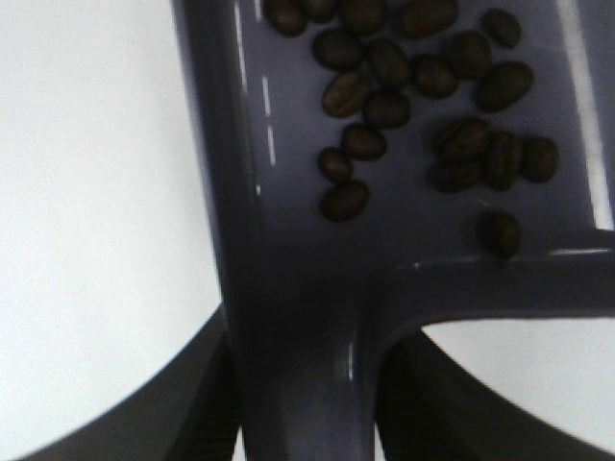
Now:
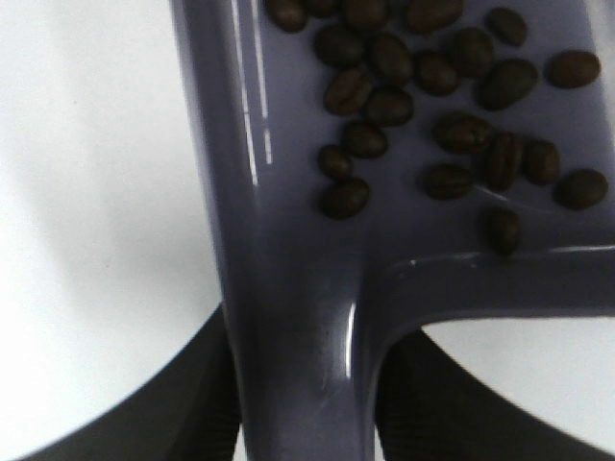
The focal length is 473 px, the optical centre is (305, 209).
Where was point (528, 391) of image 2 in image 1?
[526, 391]
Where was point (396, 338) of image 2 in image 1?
on the gripper
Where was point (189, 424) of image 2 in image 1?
on the gripper
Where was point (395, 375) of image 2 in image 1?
on the gripper
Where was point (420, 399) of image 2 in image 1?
on the gripper
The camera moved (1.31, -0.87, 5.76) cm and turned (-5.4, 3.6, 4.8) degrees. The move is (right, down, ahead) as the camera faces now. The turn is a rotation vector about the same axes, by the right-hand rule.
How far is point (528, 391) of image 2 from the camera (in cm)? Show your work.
Match in image 1: (526, 391)
Lens distortion: small
Without the rotation = (526, 391) rotated by (5.4, -3.6, -4.8) degrees = (497, 321)
Parallax in y = 321 - 391 = -70 px
Pixels from centre = 321 - 209 = 112 px
Depth = (focal length · move down - pixels from centre · move ahead) / parallax = (473 · (-0.87) - 112 · 5.76) / (-70) = (-411.51 - 645.12) / (-70) = -1056.63 / (-70) = 15.1 cm
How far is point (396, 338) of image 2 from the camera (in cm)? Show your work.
Match in image 1: it moves with the camera, so can't triangulate
Depth ≈ 9.6 cm
